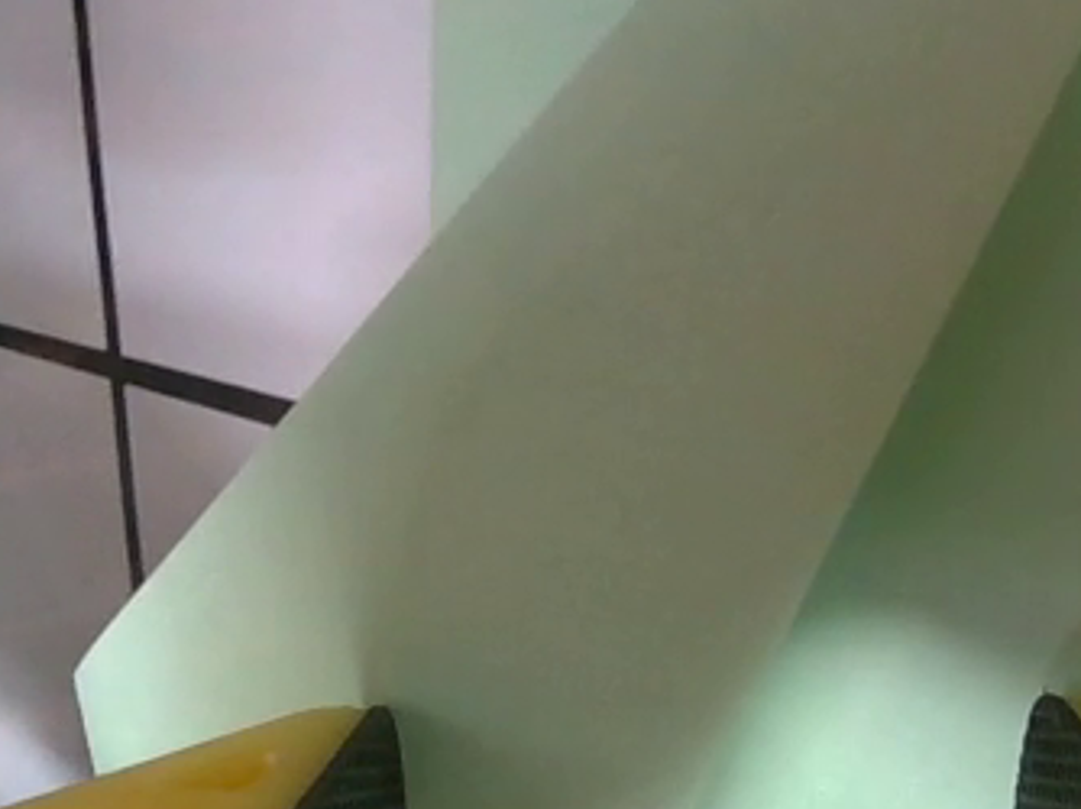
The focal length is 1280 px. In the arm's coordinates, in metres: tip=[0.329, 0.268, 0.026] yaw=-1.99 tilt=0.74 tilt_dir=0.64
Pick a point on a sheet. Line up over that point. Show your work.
Sheet: at (949, 444)
Going straight down, the gripper lands at: (832, 693)
Gap right in the image: about 0.010 m
Gap up in the image: about 0.023 m
Image right, in the arm's axes = (cos(yaw), sin(yaw)) = (cos(-1.99), sin(-1.99)) = (-0.407, -0.913)
Image up, in the arm's axes = (-sin(yaw), cos(yaw)) = (0.913, -0.407)
Move = gap right * image right + gap up * image up = 0.010 * (-0.407, -0.913) + 0.023 * (0.913, -0.407) = (0.017, -0.018) m
Goal = tip + move = (0.329, 0.268) + (0.017, -0.018) = (0.346, 0.250) m
Distance to move = sqrt(0.017^2 + (-0.018)^2) = 0.025 m
Lined up before the move (within 0.02 m)? 0.025 >= 0.02, so no
